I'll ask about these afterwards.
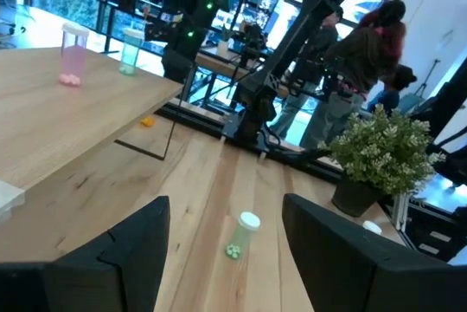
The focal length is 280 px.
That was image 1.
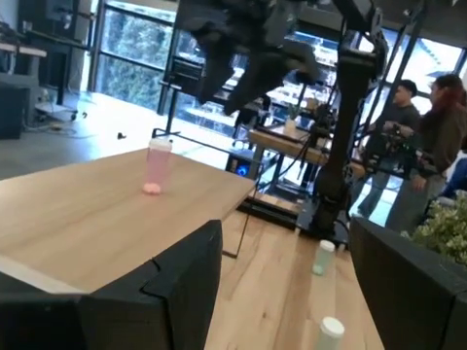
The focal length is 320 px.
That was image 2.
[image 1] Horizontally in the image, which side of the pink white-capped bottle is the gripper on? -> right
